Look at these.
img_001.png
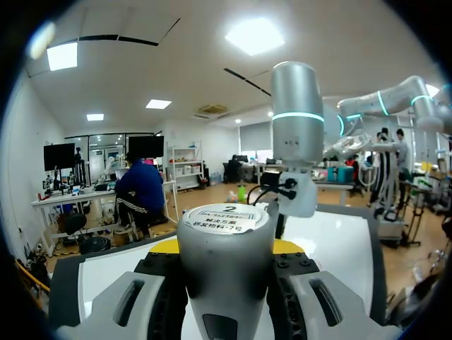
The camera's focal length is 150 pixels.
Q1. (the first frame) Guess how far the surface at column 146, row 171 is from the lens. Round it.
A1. 1.5 meters.

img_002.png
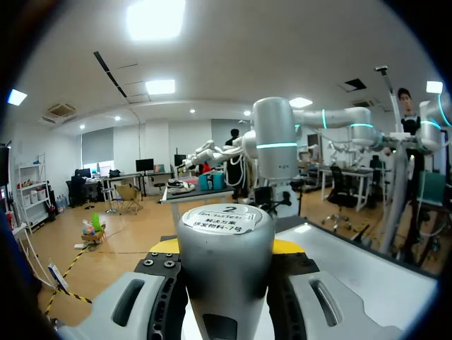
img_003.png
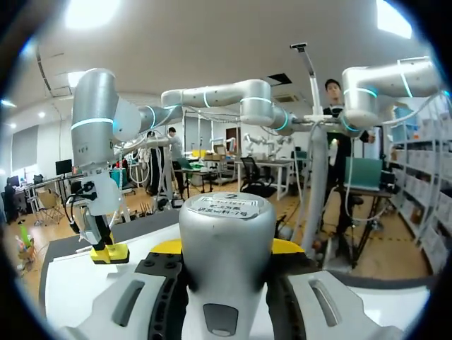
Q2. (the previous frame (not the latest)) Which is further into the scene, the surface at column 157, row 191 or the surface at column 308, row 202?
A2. The surface at column 157, row 191.

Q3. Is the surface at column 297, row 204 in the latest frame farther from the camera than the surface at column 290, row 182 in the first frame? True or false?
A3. True.

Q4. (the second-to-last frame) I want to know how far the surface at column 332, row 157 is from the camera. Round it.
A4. 2.9 meters.

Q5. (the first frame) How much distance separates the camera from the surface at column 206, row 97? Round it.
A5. 3.4 meters.

